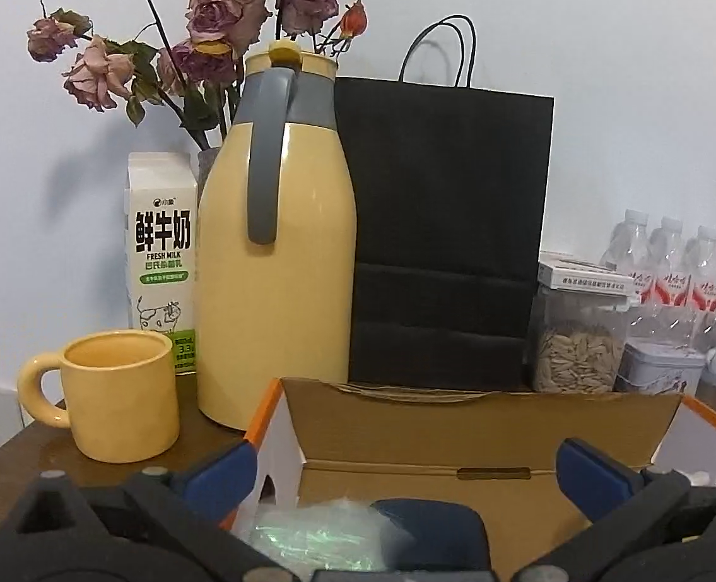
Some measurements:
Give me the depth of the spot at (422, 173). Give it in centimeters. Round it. 47
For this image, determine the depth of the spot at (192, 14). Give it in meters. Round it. 0.36
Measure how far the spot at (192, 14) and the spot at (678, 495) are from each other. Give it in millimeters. 465
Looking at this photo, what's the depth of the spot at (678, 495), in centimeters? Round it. 7
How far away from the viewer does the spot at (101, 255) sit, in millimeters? 627
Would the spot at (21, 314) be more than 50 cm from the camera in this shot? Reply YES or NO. YES
